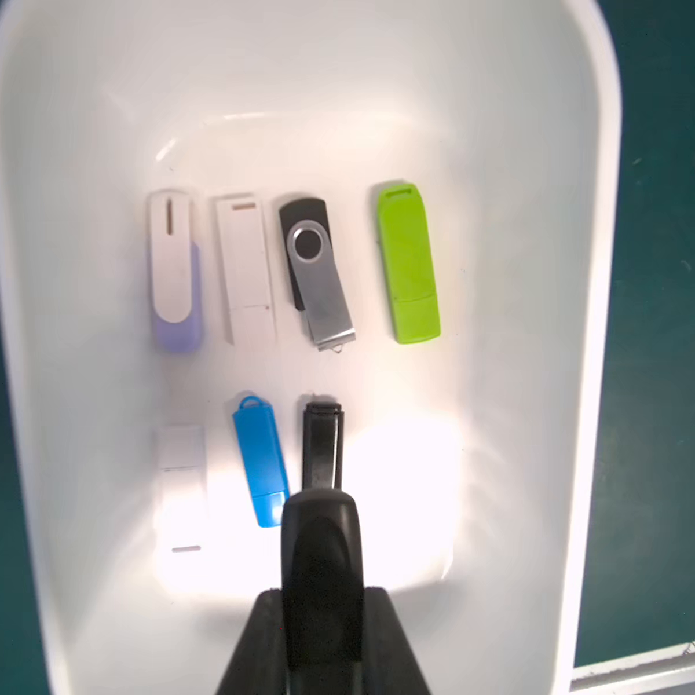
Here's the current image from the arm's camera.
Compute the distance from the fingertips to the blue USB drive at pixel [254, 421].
3.4 in away.

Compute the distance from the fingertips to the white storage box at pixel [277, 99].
5.9 in away.

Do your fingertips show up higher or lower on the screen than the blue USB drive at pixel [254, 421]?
The fingertips are lower in the 2D image.

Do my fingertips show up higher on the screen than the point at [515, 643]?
Yes.

